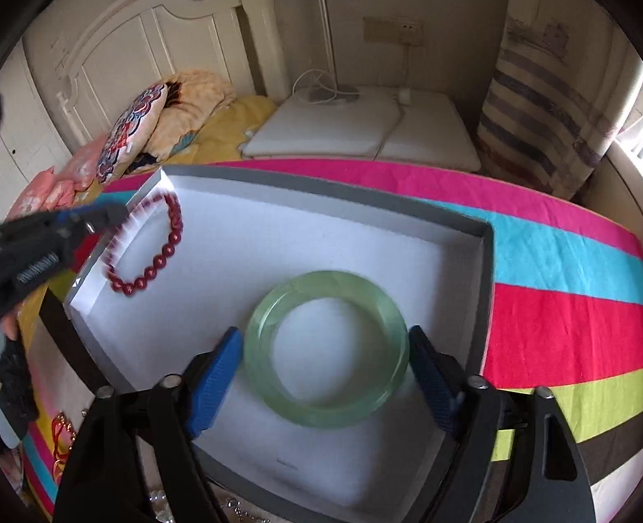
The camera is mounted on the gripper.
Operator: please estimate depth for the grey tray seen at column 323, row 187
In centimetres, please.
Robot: 16.0
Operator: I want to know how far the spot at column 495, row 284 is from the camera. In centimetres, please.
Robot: 13.5
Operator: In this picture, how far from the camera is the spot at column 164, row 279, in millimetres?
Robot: 170
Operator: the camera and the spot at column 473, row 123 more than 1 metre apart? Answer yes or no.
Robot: No.
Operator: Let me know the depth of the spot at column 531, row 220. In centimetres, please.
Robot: 15.6
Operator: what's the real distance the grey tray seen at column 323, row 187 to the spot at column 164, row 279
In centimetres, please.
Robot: 13.8
